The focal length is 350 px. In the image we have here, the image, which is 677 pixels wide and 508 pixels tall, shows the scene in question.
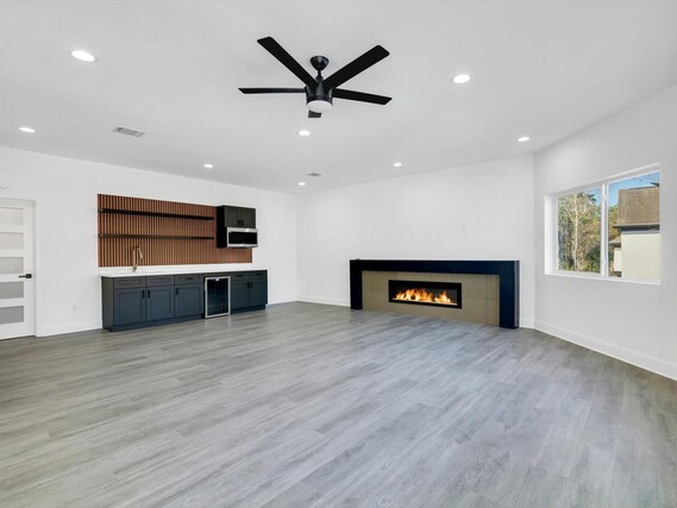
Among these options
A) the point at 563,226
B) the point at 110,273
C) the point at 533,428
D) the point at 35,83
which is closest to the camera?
the point at 533,428

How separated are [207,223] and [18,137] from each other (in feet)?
10.7

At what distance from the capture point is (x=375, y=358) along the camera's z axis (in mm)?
4075

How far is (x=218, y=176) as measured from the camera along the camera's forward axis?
280 inches

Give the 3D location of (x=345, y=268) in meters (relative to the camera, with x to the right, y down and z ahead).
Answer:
(0.18, 0.34, 8.22)

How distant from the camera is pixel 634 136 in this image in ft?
11.8

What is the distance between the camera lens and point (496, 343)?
4626 millimetres

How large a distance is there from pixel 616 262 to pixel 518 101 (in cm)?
230

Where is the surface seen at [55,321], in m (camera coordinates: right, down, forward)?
(-4.48, 1.08, 5.69)

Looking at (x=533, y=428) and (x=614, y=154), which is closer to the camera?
(x=533, y=428)

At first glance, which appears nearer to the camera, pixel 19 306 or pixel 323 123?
pixel 323 123

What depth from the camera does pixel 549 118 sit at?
12.9 feet

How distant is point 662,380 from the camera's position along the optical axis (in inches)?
127

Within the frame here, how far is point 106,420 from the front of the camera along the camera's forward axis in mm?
2735

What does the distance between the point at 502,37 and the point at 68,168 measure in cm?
651

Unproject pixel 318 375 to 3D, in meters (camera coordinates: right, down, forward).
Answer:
(-0.20, 1.25, 3.57)

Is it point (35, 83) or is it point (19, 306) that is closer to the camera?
point (35, 83)

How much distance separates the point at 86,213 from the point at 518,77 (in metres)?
6.62

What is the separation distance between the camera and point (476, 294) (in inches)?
234

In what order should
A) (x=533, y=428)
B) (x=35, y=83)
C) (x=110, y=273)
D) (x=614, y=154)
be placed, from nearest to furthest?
(x=533, y=428)
(x=35, y=83)
(x=614, y=154)
(x=110, y=273)

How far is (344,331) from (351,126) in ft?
10.1

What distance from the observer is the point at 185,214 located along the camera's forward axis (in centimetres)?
710

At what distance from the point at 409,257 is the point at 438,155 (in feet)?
7.37
